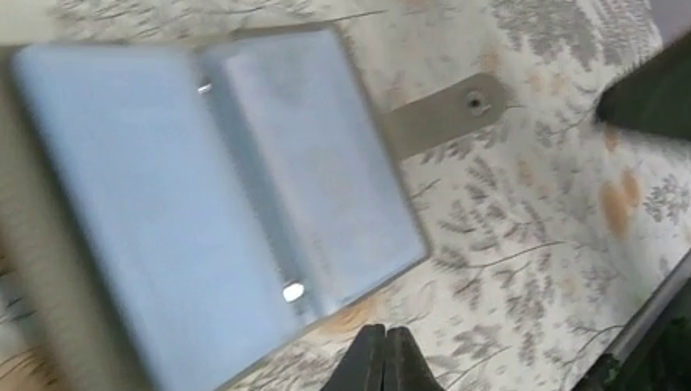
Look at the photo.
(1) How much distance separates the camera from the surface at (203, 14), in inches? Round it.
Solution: 9
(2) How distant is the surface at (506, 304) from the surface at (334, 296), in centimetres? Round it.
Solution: 12
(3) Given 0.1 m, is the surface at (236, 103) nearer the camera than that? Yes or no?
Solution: no
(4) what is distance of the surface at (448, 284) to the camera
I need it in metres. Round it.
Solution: 0.29
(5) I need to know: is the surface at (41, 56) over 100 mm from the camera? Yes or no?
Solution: yes
